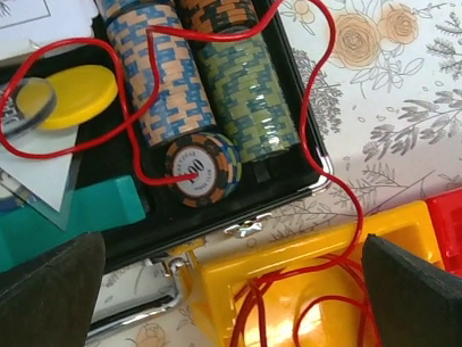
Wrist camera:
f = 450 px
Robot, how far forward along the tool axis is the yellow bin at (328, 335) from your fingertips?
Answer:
The along-axis distance from the fingertips to the yellow bin works out to 3.1 cm.
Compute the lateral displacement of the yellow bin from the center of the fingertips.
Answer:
To line the gripper up with the yellow bin, it needs to move 6.0 cm to the right.
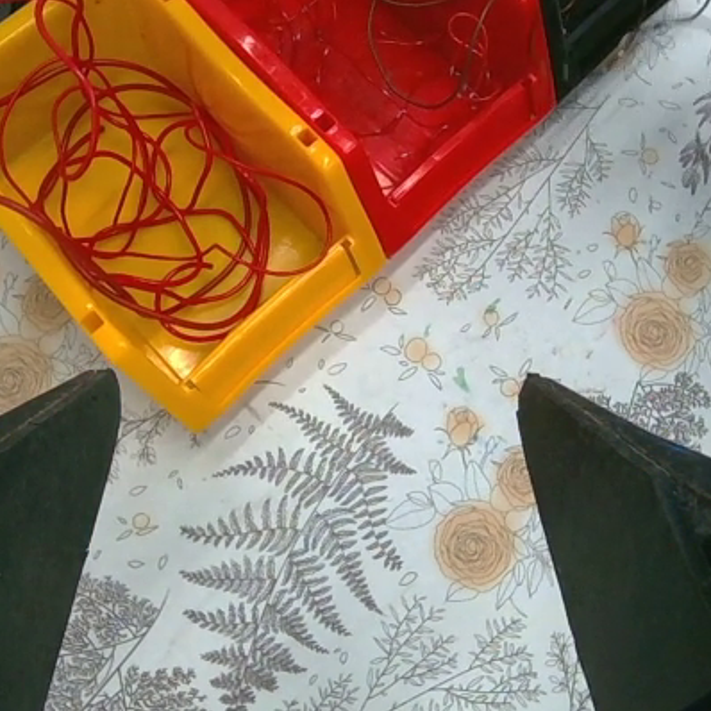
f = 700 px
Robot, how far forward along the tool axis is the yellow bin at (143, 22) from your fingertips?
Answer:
The along-axis distance from the fingertips to the yellow bin works out to 21.9 cm.
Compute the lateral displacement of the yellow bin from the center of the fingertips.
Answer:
To line the gripper up with the yellow bin, it needs to move 8.2 cm to the left.
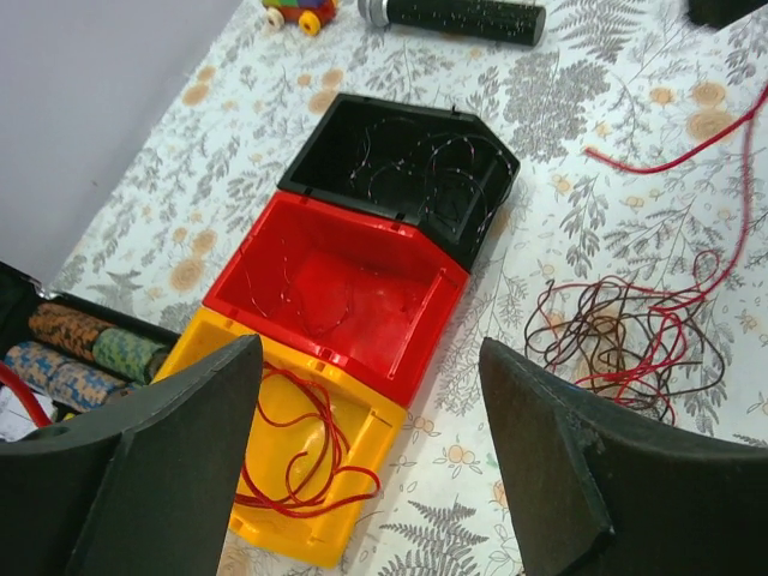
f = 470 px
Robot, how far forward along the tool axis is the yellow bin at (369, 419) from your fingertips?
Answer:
The along-axis distance from the fingertips to the yellow bin works out to 6.5 cm.
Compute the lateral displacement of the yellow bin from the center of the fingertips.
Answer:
To line the gripper up with the yellow bin, it needs to move 0.3 cm to the left.
